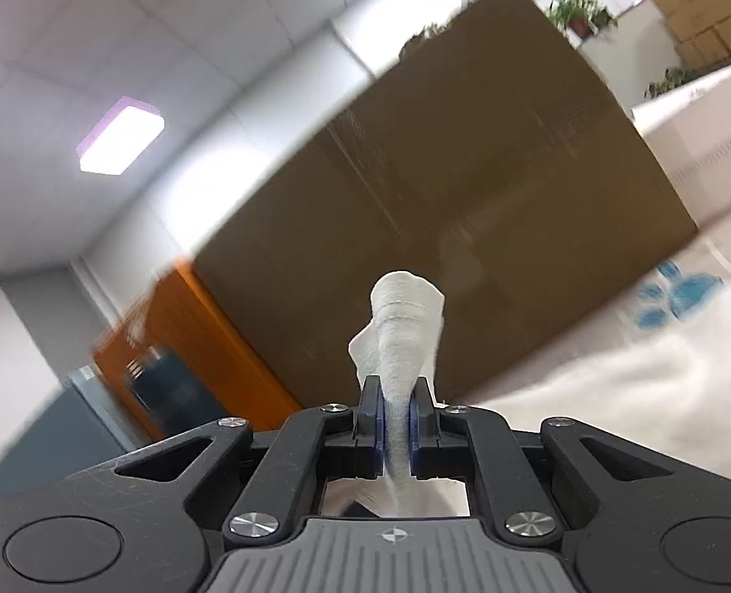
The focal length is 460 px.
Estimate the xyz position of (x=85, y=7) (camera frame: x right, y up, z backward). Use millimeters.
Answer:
(-1394, 1374, -1648)

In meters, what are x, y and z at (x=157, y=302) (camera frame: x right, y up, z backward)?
(-0.221, -0.008, -0.465)

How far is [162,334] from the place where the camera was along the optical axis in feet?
1.55

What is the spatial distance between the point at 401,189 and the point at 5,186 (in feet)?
10.23

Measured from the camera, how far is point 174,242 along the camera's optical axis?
13.218 ft

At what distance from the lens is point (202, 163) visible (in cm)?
391.9

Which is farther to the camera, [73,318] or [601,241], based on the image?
[73,318]

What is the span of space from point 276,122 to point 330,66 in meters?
0.67

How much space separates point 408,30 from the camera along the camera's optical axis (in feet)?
11.63

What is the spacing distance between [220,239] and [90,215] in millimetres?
4027

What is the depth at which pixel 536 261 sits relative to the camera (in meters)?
0.39

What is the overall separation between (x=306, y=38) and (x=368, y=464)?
429.1 centimetres

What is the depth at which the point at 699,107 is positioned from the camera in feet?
1.03

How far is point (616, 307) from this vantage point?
1.159ft

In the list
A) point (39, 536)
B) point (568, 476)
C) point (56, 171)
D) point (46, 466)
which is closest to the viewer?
point (39, 536)

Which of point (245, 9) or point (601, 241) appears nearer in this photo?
point (601, 241)

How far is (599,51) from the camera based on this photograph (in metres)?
2.19

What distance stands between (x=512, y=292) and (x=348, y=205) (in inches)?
6.47

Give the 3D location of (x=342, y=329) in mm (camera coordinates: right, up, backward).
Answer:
(-22, -32, -447)

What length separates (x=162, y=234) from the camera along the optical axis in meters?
4.03

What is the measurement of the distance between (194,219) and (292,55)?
1.70m

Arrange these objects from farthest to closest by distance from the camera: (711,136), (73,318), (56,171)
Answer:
(73,318) > (56,171) > (711,136)
